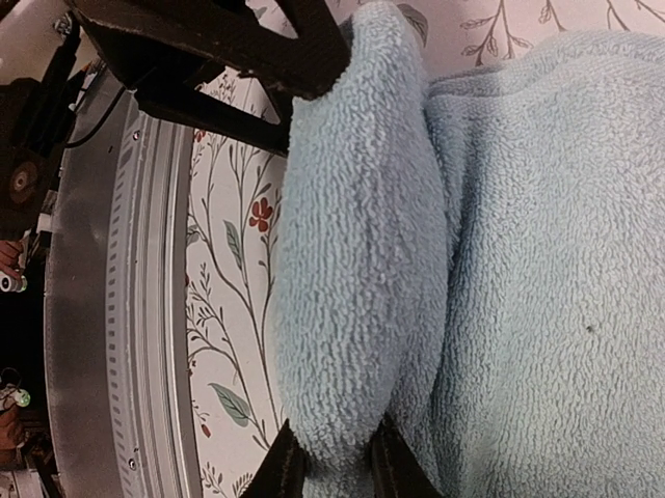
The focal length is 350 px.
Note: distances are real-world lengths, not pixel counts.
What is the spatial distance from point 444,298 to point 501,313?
1.8 centimetres

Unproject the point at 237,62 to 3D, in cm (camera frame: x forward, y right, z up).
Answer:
(7.7, -2.4, 4.5)

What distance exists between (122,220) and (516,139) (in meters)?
0.295

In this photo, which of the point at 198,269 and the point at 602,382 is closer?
the point at 602,382

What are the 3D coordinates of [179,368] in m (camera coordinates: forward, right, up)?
(0.188, -0.092, -0.072)

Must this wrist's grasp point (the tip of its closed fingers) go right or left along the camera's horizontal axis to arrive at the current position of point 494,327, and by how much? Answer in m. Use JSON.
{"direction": "right", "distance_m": 0.044}

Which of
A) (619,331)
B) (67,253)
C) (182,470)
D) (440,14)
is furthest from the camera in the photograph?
(67,253)

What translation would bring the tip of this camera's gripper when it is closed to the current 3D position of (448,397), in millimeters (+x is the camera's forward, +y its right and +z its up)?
(2, 33, 7)

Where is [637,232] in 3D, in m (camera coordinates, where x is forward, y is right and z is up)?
(0.065, 0.075, 0.003)

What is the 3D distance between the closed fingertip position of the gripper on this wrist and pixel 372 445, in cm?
2.3

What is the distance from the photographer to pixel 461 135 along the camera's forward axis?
4.10 inches

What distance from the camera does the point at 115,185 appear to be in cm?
29.4

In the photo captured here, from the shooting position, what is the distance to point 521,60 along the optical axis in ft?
0.320

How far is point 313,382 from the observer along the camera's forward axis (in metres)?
0.075

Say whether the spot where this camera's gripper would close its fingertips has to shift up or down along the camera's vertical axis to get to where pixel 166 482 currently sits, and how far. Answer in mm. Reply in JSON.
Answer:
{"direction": "down", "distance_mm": 110}

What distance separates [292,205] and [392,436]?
60 millimetres

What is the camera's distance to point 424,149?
0.294ft

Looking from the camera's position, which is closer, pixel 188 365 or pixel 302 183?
pixel 302 183

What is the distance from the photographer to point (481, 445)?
0.281 feet

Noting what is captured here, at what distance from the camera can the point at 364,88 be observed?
0.081 metres

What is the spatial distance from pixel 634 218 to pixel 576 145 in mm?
26

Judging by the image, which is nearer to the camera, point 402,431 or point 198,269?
point 402,431

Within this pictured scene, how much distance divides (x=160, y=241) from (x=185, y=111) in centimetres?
12.1

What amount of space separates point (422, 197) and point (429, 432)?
0.228 ft

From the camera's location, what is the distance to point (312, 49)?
0.080 metres

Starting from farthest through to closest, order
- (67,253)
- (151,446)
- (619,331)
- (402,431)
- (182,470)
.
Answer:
1. (67,253)
2. (151,446)
3. (182,470)
4. (402,431)
5. (619,331)

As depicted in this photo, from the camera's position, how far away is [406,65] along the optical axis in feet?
0.279
